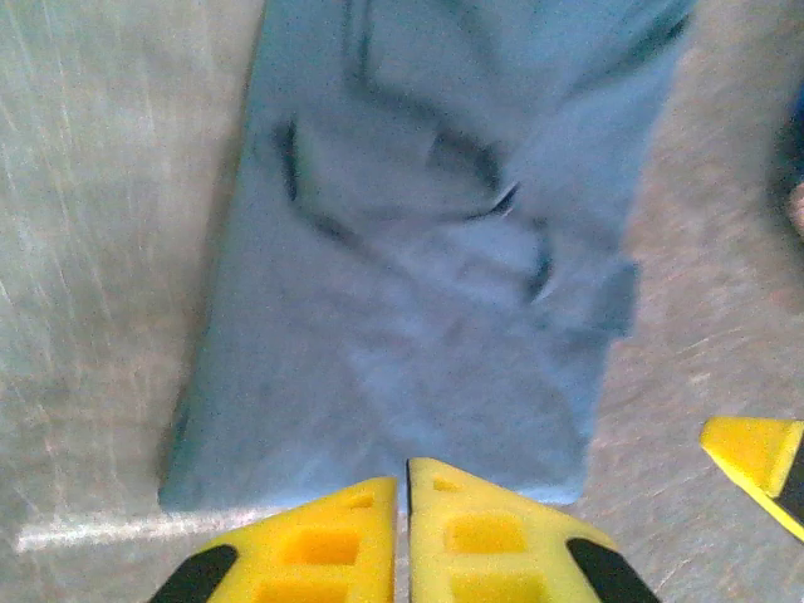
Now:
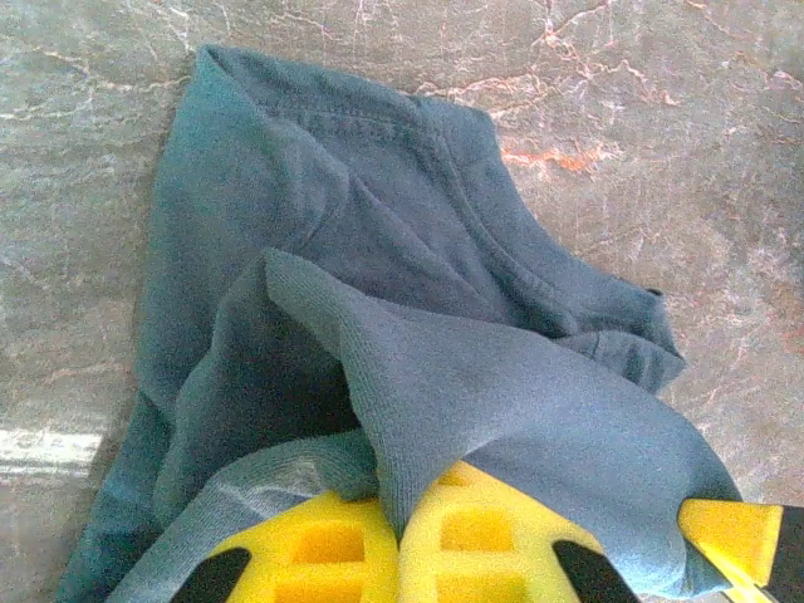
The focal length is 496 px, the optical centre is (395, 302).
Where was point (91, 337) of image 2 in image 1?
[161, 289]
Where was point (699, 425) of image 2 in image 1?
[696, 375]
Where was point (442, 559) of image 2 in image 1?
on the gripper
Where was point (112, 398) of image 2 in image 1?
[178, 340]
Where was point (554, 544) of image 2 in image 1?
on the gripper
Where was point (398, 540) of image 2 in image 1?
on the gripper
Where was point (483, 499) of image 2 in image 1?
on the gripper
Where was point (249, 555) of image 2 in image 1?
on the gripper
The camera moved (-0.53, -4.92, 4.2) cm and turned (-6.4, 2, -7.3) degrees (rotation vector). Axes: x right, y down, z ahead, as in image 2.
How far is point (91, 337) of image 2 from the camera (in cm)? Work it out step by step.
Match in image 1: (161, 289)
Lens distortion: small
Without the rotation = (161, 289) rotated by (6.4, -2, 7.3) degrees = (144, 201)
Parallax in y = 201 - 337 = -136 px
Pixels from centre = 201 - 302 = -101 px
Depth = (focal length * move down - pixels from centre * move ahead) / parallax = (496 * (-4.92) - (-101) * 4.2) / (-136) = (-2440.32 - (-424.2)) / (-136) = -2016.12 / (-136) = 14.8 cm
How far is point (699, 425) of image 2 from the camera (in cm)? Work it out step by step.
Match in image 1: (696, 375)
Lens distortion: small
Without the rotation = (696, 375) rotated by (6.4, -2, 7.3) degrees = (661, 354)
Parallax in y = 354 - 425 = -71 px
Pixels from centre = 354 - 302 = 52 px
Depth = (focal length * move down - pixels from centre * move ahead) / parallax = (496 * (-4.92) - 52 * 4.2) / (-71) = (-2440.32 - 218.4) / (-71) = -2658.72 / (-71) = 37.4 cm
